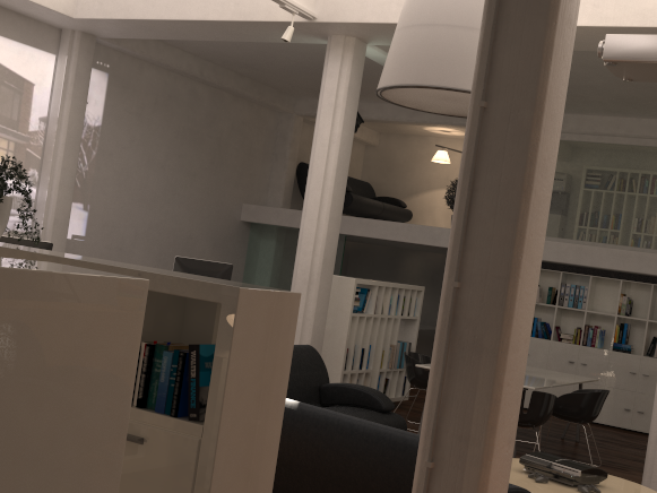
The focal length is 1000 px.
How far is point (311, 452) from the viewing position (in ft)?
21.0

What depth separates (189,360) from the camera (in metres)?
4.60

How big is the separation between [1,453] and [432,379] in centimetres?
252

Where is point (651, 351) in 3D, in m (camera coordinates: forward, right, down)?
(16.57, 5.37, 1.74)

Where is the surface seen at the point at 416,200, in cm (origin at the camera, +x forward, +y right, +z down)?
(2371, 209, -108)

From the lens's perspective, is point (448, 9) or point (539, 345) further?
point (539, 345)

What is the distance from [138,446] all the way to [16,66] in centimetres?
1138

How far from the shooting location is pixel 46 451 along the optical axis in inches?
139

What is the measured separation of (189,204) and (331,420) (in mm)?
12810

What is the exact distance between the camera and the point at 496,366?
16.7 feet

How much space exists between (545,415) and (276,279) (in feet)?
32.0

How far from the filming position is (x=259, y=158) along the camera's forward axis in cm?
2058

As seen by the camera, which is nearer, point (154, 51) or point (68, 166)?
point (68, 166)

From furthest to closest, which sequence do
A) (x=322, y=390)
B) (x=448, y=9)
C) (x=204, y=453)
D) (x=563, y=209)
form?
1. (x=563, y=209)
2. (x=322, y=390)
3. (x=448, y=9)
4. (x=204, y=453)

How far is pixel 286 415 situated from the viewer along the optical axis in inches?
258

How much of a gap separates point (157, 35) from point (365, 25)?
12.9 ft

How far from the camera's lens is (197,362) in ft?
15.0

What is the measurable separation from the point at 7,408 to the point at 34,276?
451 mm

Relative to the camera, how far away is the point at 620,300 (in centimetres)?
1687

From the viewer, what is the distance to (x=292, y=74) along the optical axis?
716 inches

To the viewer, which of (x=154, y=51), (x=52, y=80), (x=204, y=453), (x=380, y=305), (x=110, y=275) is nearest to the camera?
(x=110, y=275)

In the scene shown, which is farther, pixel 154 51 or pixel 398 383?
pixel 154 51

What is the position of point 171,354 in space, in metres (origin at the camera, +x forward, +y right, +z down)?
(4.64, -0.73, 0.50)
